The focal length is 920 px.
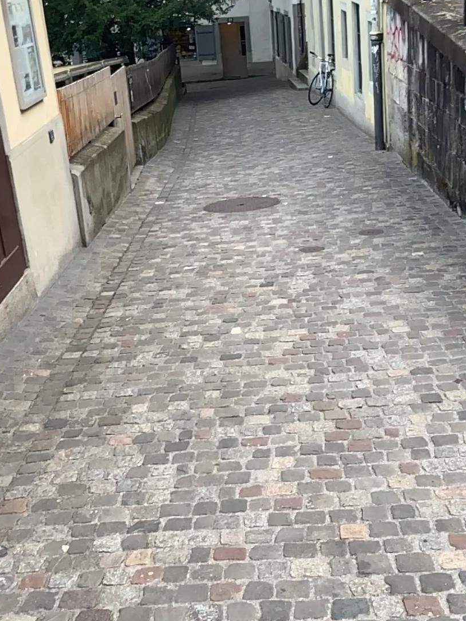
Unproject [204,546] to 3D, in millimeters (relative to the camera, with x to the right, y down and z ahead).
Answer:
(-89, 730, 2842)

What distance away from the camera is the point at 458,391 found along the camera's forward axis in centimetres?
381

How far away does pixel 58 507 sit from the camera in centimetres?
318

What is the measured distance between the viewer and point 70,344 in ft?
16.1

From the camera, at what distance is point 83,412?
3988mm

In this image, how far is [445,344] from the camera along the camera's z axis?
433 cm

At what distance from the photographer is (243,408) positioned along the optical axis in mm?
3863

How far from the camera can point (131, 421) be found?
385cm

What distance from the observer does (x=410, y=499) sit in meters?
3.02

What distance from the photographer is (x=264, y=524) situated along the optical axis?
294 cm
